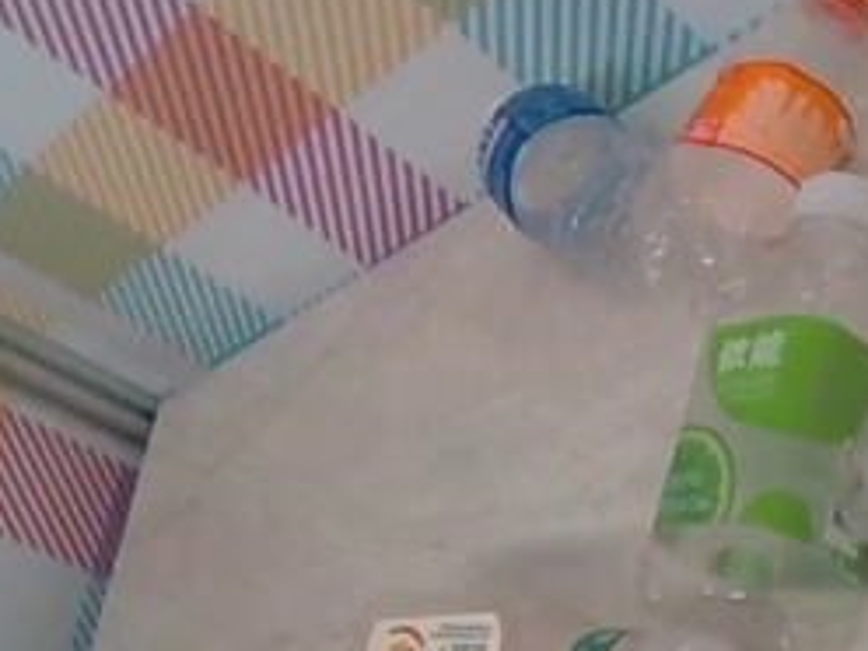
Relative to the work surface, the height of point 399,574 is 0.0 inches.
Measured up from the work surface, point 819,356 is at 1.9 inches.
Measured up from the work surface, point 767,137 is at 1.8 inches.
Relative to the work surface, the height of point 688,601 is 1.9 inches.
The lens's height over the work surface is 13.2 inches.
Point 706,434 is 2.2 inches above the work surface.
